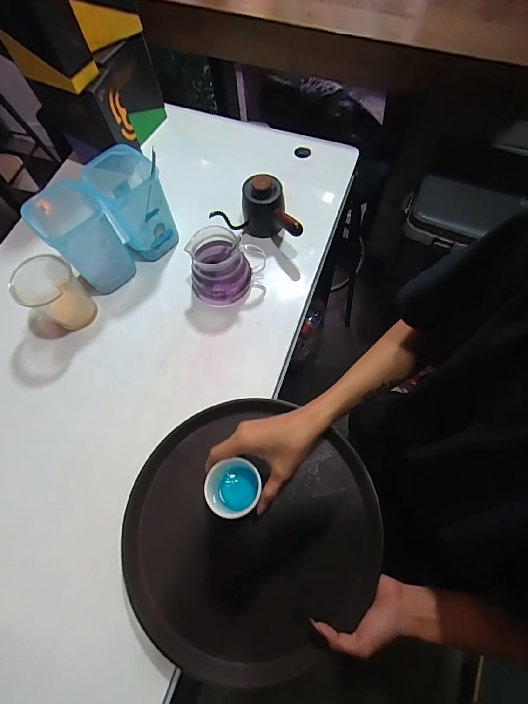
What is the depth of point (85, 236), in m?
0.525
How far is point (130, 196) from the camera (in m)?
0.541
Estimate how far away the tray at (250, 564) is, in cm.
47.0
